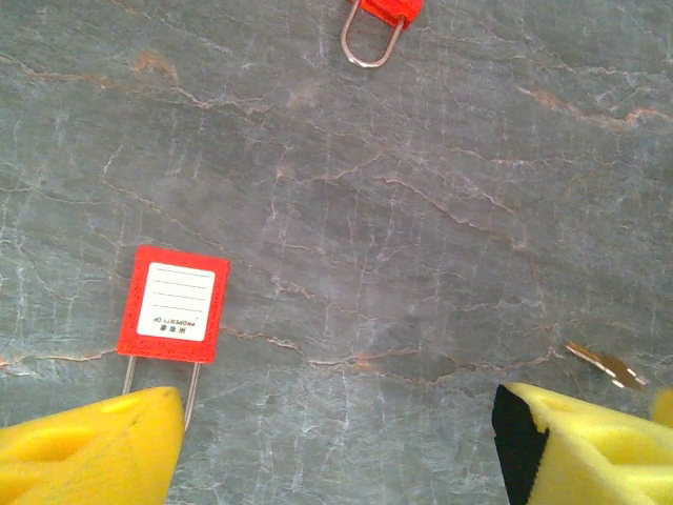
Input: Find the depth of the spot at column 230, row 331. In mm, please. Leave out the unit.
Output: 198
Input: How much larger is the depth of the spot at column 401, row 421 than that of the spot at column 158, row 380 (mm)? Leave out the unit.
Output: 31
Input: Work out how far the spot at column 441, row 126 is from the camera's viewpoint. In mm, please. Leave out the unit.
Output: 244
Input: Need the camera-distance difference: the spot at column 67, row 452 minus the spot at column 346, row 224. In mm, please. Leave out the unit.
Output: -147
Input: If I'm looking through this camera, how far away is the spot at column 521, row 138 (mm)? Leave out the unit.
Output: 261
